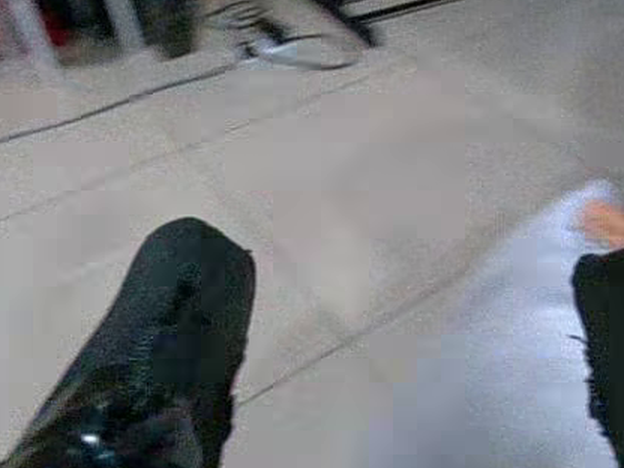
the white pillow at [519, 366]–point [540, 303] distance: 0.049m
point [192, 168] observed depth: 1.120m
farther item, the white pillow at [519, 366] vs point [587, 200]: Point [587, 200]
